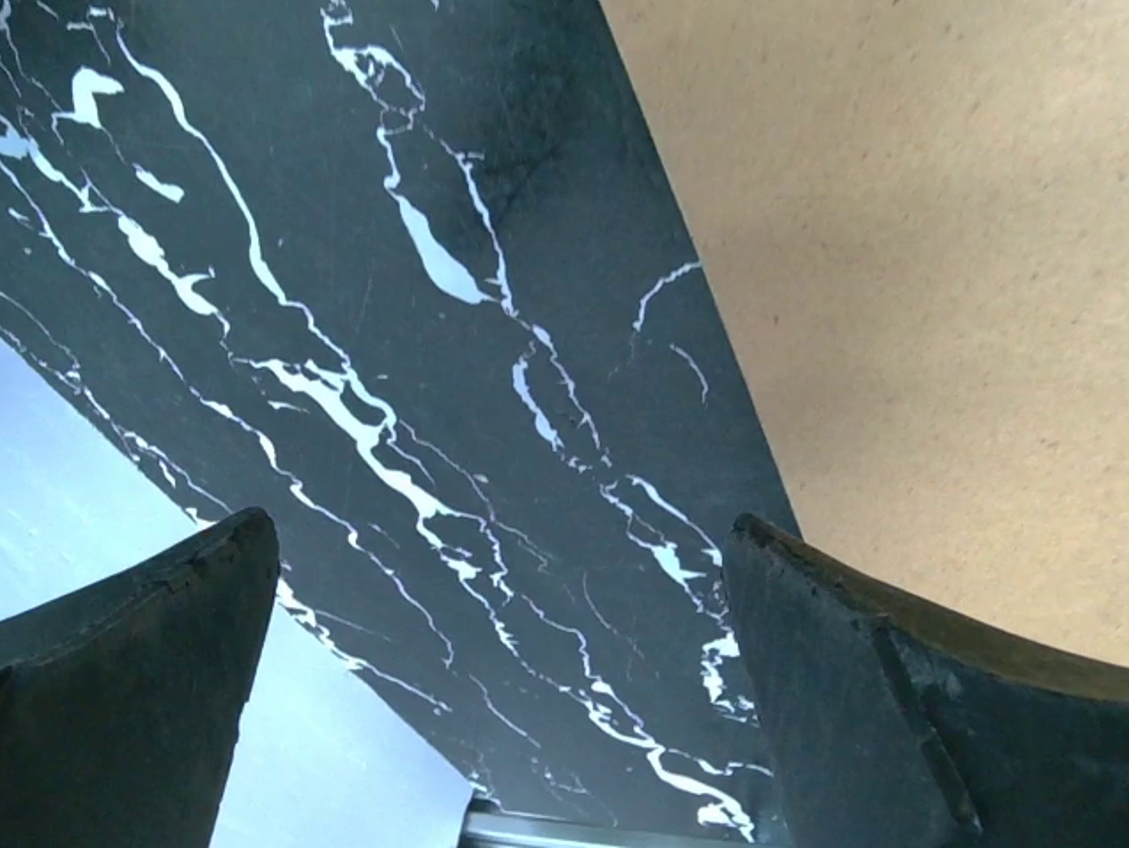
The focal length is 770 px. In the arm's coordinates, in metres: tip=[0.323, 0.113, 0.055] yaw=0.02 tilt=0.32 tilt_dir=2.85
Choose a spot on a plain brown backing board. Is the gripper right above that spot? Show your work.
Plain brown backing board: at (974, 170)
Going straight down, the gripper lands at: (547, 401)
Gap right in the image ~ 0.064 m
Gap up in the image ~ 0.066 m
Image right, in the arm's axes = (cos(yaw), sin(yaw)) = (cos(0.02), sin(0.02)) = (1.000, 0.020)
Image up, in the arm's axes = (-sin(yaw), cos(yaw)) = (-0.020, 1.000)
Move = gap right * image right + gap up * image up = 0.064 * (1.000, 0.020) + 0.066 * (-0.020, 1.000) = (0.063, 0.067) m
New position = tip + move = (0.323, 0.113) + (0.063, 0.067) = (0.386, 0.180) m
Length of the move = sqrt(0.063**2 + 0.067**2) = 0.092 m
Lined up (within 0.02 m)? 0.092 >= 0.02, so no
